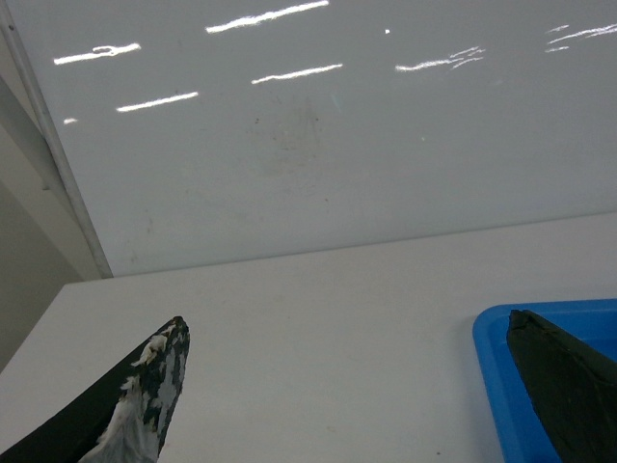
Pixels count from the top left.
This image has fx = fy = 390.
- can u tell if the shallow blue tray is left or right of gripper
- Right.
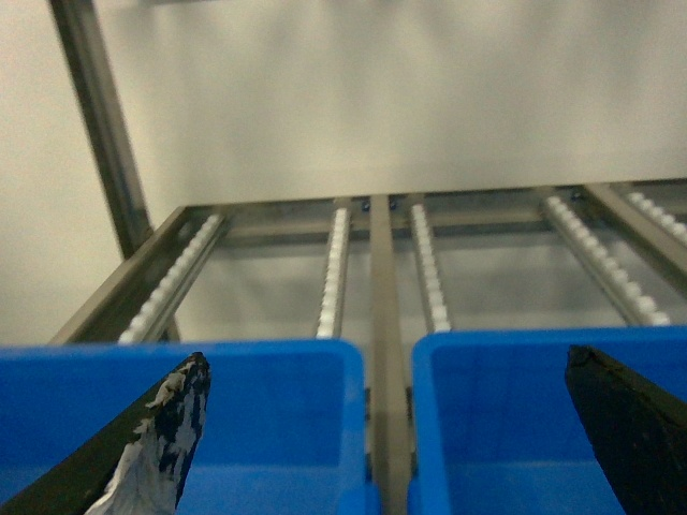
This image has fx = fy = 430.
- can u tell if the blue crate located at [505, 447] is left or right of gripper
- Right.
